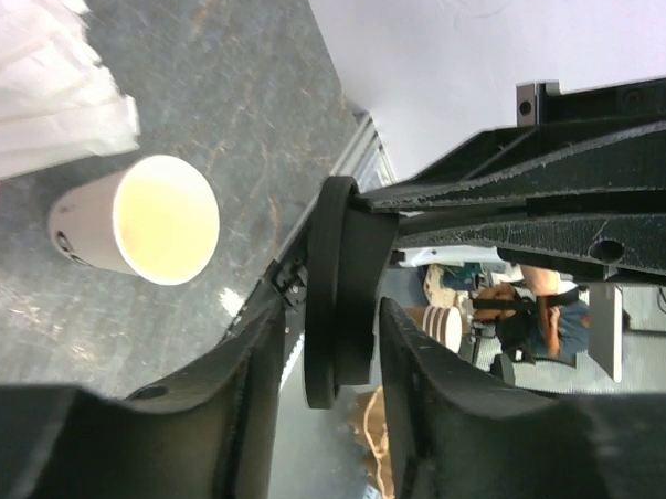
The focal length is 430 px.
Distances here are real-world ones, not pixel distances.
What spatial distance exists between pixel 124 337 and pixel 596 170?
38.6 cm

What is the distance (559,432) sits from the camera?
0.03 m

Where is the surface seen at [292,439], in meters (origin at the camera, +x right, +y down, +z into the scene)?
(-0.056, 0.261, 0.591)

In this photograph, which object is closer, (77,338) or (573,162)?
(573,162)

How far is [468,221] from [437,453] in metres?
0.10

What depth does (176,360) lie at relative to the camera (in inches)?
17.11

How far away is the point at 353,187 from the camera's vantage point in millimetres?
151

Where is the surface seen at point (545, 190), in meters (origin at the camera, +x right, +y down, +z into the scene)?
(0.066, -0.019, 0.135)

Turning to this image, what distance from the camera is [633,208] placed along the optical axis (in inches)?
5.14

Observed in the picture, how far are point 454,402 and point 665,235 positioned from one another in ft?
0.35

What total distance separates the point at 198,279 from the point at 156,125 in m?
0.16

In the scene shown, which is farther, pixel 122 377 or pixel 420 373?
pixel 122 377

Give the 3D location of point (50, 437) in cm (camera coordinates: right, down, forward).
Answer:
(-2.3, 1.5, 3.4)

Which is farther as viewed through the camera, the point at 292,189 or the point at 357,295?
the point at 292,189

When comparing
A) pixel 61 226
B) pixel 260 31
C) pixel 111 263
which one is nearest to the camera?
pixel 111 263

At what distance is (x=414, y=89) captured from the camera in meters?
0.73

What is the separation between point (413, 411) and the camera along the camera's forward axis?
0.08 meters

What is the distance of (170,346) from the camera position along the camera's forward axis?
0.43 meters

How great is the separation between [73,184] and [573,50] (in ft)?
2.07

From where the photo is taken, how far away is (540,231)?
0.452 feet

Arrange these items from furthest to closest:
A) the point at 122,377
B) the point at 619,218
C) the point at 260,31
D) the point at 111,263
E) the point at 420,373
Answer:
the point at 260,31 > the point at 122,377 > the point at 111,263 > the point at 619,218 > the point at 420,373

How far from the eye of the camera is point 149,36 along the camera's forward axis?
0.41 metres

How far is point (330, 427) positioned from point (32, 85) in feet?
2.07
